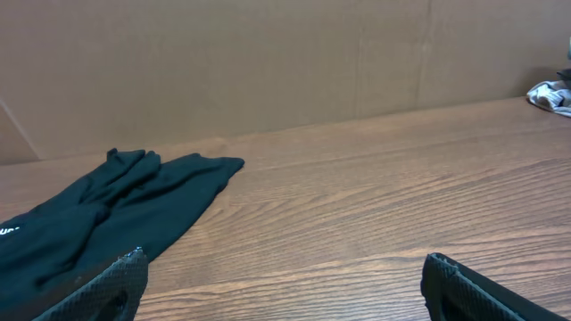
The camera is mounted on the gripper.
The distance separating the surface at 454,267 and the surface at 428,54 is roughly 624 mm.
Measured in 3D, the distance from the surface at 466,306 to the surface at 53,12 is 636 mm.
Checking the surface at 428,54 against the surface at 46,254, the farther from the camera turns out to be the surface at 428,54.
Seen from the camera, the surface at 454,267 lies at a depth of 79 mm.
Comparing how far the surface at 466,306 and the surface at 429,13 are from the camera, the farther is the surface at 429,13.
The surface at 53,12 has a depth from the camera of 462 mm.
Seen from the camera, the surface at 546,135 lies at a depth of 501 mm.
